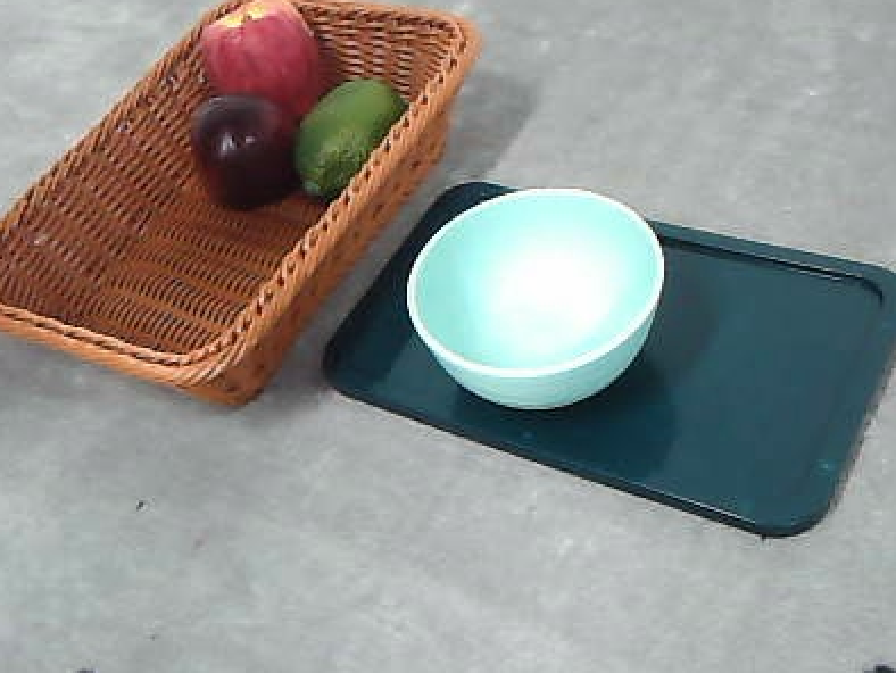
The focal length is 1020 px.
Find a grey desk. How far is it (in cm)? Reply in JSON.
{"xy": [487, 665], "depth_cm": 42.7}
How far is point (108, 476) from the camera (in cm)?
52.1
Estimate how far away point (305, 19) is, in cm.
64.1
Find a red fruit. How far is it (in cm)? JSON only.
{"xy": [262, 51], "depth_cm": 59.6}
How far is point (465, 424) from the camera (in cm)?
50.0
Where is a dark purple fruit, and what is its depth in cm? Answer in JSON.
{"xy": [244, 144], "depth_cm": 56.7}
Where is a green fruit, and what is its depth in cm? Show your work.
Pixel: (346, 130)
Edge pixels: (300, 183), (383, 80)
Apparent span = sqrt((383 - 300)^2 + (183 - 80)^2) = 132 px
Physical span: about 7.5 cm
Depth = focal length * physical span / apparent span = 1020 * 7.5 / 132 = 58.0 cm
